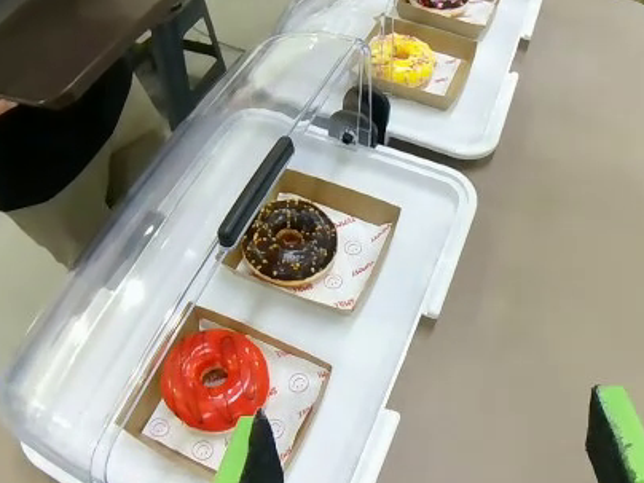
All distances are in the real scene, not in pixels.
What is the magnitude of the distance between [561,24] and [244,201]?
28.16 inches

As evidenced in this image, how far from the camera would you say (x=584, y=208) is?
0.621 m

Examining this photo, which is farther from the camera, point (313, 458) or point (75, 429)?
point (313, 458)

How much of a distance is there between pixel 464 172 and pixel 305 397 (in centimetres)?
32.0

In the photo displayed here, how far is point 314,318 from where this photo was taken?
53.6 cm

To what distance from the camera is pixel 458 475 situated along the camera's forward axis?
458 millimetres

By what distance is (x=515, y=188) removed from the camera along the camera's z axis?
0.633 metres

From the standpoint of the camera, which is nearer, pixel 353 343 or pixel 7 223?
pixel 353 343

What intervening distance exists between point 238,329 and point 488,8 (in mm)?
637

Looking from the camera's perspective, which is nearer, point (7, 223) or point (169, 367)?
point (169, 367)

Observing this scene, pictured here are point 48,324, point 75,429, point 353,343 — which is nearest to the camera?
point 75,429

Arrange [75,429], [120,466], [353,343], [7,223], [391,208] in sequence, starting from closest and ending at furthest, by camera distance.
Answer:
[75,429] < [120,466] < [353,343] < [391,208] < [7,223]

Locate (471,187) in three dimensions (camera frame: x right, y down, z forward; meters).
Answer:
(0.158, -0.058, 0.600)

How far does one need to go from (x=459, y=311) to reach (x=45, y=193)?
0.585 meters

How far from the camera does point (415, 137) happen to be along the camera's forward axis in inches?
25.21

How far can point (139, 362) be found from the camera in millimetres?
340

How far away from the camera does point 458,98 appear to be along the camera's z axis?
710mm

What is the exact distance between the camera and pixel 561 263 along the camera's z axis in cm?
57.8

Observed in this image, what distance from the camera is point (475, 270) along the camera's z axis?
574mm

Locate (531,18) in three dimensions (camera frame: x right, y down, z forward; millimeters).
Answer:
(313, -342, 794)

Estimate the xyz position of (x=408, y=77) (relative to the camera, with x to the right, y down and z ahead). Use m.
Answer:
(0.107, -0.208, 0.705)

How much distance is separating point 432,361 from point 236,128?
0.271 m

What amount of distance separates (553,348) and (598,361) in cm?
4.9
